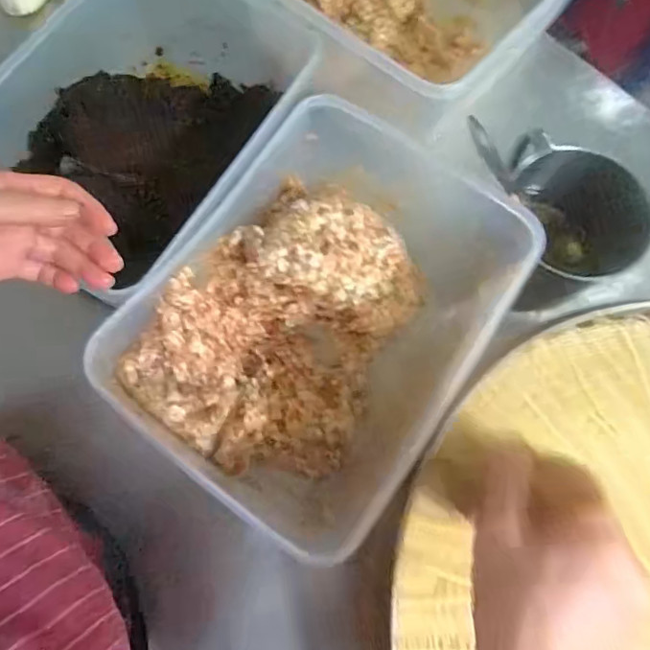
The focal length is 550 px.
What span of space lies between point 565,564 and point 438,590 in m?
0.17

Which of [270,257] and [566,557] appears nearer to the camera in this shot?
[566,557]

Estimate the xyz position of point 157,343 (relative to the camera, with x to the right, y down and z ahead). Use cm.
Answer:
(-13.8, 1.5, 44.0)

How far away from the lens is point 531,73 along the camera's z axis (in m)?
0.68

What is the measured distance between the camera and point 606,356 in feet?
1.58

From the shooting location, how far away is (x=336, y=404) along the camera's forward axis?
0.52 m

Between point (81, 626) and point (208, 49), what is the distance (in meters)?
0.56

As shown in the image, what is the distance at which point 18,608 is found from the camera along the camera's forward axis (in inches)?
8.55

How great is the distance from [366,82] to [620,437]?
0.42 m

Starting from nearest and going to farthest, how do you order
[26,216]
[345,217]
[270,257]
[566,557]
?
[566,557] → [26,216] → [270,257] → [345,217]

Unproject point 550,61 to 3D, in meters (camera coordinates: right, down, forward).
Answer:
(0.272, -0.322, 0.680)

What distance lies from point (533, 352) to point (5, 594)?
0.41 metres

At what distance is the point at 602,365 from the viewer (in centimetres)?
48.0

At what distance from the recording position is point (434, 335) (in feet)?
1.92

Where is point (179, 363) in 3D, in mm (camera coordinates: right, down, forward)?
(-118, 31, 436)

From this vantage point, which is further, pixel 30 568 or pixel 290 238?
pixel 290 238

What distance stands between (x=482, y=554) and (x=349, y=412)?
0.21 metres

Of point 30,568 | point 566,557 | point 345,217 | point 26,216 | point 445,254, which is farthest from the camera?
point 445,254

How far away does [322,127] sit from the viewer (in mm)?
503

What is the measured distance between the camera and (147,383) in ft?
1.43

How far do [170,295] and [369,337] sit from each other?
19.8 cm

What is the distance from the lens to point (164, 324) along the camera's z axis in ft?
1.43

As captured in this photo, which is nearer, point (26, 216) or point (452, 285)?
point (26, 216)
